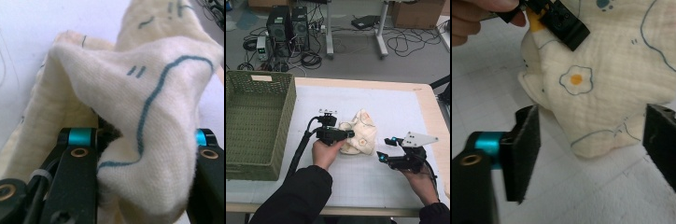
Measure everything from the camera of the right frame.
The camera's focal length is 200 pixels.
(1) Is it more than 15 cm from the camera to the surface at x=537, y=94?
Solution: Yep.
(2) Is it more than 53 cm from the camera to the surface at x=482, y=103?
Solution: Nope.
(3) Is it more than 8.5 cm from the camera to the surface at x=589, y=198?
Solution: Yep.
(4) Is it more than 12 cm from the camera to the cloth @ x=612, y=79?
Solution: Yep.
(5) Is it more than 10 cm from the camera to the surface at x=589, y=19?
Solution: Yep.
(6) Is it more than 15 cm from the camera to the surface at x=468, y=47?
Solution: Yep.
